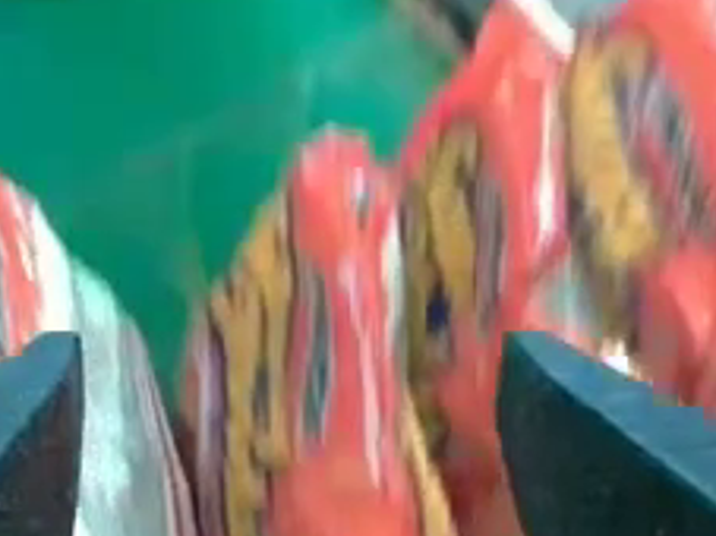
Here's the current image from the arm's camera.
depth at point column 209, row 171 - 387 mm
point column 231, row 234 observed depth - 370 mm
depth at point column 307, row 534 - 219 mm
